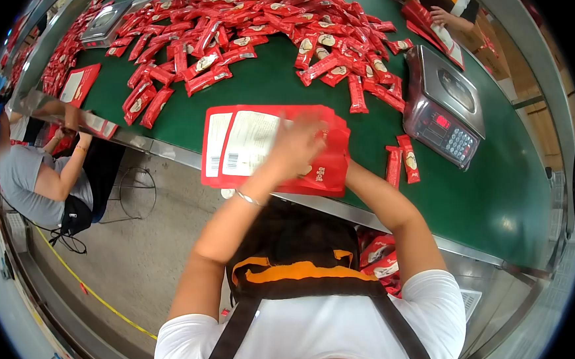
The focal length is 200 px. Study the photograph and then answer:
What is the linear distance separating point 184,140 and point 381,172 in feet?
1.761

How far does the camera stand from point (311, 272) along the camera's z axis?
28.2cm

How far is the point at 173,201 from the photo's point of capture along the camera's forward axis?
1.081 meters

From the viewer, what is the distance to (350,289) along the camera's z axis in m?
0.244

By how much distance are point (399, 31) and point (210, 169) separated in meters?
0.855

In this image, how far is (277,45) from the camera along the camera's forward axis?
51.8 cm

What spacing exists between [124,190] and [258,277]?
1324mm

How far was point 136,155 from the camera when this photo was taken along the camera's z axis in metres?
1.057

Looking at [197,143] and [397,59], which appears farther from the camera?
[397,59]

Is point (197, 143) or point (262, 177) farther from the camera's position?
point (197, 143)

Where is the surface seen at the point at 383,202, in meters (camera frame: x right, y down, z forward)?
(0.193, 0.045, 0.374)

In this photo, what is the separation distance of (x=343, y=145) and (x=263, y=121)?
18.8 centimetres

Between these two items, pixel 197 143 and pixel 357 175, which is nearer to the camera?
pixel 357 175

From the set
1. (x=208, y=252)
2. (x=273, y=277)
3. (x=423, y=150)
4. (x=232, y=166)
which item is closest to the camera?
(x=273, y=277)

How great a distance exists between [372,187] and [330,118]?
0.666 ft

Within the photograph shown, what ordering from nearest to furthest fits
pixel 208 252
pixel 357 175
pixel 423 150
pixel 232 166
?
pixel 208 252
pixel 357 175
pixel 232 166
pixel 423 150

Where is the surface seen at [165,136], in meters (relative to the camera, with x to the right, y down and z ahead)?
(-0.337, -0.123, 0.481)

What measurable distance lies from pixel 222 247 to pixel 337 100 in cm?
46.2

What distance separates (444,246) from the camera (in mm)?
529

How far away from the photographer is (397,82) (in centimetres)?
49.2

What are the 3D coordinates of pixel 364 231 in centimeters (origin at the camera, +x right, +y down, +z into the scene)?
(27.9, 18.3, 67.5)

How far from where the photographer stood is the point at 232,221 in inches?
13.48

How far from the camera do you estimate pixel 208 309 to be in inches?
9.34
